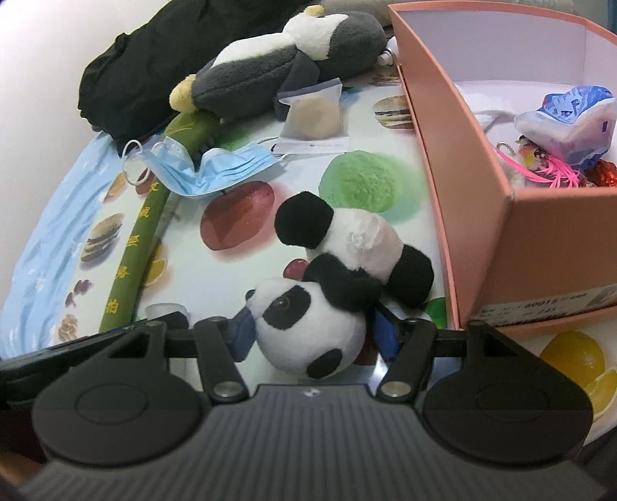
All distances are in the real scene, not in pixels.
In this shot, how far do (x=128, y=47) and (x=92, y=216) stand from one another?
0.412 m

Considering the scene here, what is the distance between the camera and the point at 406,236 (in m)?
0.204

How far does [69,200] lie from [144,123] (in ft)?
0.933

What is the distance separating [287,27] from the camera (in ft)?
1.124

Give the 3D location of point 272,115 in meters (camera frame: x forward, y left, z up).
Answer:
(0.378, 0.057, 0.175)

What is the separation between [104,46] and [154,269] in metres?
2.111

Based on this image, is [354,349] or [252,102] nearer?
[354,349]

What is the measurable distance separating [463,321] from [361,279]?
50mm

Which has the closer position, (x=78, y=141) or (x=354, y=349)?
(x=354, y=349)

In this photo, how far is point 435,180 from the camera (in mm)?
179

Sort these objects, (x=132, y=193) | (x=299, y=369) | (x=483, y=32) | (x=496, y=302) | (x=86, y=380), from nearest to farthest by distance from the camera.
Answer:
(x=86, y=380)
(x=496, y=302)
(x=299, y=369)
(x=483, y=32)
(x=132, y=193)

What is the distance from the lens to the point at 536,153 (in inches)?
6.60

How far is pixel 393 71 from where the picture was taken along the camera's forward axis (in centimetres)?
37.8

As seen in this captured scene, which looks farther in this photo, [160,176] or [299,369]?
[160,176]

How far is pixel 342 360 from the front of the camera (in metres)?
0.117

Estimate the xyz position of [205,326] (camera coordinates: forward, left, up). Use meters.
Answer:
(0.090, 0.037, -0.030)

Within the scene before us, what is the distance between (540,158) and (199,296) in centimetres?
30.2

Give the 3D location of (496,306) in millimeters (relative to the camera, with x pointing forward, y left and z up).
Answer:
(94, -72, -26)

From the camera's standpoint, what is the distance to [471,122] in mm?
77

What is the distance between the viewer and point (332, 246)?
13.9cm

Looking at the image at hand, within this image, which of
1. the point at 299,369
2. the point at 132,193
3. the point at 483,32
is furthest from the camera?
the point at 132,193

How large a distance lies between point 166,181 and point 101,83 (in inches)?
18.90

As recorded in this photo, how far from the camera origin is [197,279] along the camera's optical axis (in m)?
0.240
